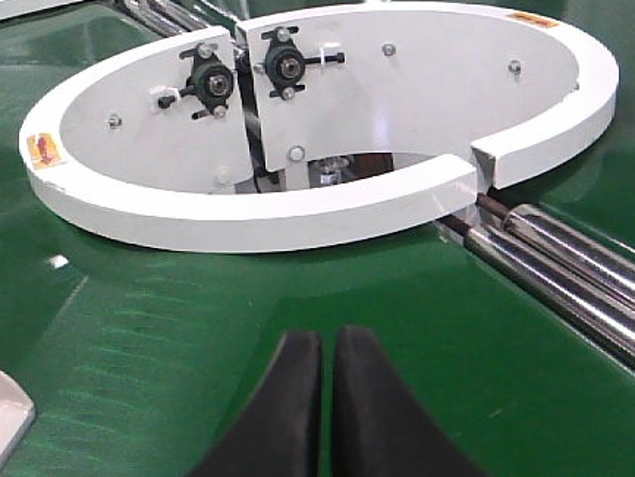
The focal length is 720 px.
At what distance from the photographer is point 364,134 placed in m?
1.112

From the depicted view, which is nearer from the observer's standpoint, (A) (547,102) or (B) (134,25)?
(A) (547,102)

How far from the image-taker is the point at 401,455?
8.7 centimetres

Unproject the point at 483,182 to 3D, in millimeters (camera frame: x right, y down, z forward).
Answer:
(139, -47, 607)

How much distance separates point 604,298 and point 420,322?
0.415 ft

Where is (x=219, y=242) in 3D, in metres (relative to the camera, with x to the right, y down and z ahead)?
(-0.076, 0.003, 0.567)

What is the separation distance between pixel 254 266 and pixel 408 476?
48.0 centimetres

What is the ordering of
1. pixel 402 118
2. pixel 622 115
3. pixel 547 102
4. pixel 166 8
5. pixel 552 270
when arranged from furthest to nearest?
pixel 166 8 → pixel 402 118 → pixel 547 102 → pixel 622 115 → pixel 552 270

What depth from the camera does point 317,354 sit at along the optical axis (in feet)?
0.387

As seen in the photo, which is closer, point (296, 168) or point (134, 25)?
point (296, 168)

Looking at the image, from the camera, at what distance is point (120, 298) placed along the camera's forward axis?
54.3cm

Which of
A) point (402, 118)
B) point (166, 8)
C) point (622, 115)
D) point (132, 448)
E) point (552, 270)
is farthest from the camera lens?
point (166, 8)

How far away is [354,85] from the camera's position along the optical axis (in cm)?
107.3

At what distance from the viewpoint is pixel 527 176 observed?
0.622 meters

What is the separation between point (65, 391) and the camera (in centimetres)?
46.8

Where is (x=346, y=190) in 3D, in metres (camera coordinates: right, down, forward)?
(0.023, -0.038, 0.572)

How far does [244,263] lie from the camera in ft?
1.844

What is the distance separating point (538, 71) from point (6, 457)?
71.2cm

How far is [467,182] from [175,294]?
0.244 meters

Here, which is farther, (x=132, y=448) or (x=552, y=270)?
(x=552, y=270)

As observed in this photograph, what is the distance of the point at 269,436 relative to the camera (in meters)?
0.092

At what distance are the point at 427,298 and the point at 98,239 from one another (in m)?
0.285

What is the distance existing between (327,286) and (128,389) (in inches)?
6.09
